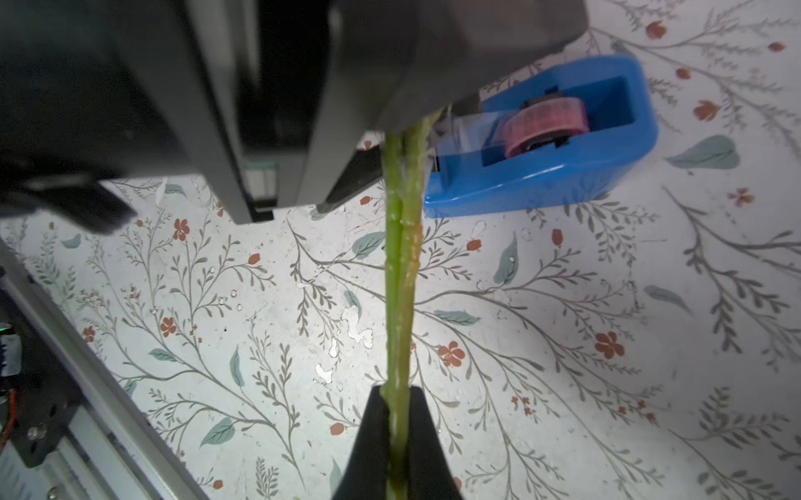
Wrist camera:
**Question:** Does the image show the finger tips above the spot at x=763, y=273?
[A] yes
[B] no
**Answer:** [B]

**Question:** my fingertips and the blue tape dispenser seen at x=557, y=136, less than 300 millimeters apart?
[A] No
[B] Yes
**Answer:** [B]

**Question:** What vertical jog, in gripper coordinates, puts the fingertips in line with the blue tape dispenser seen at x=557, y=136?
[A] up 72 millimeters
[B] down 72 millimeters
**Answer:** [A]

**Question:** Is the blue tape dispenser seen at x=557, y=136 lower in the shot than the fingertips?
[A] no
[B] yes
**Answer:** [A]

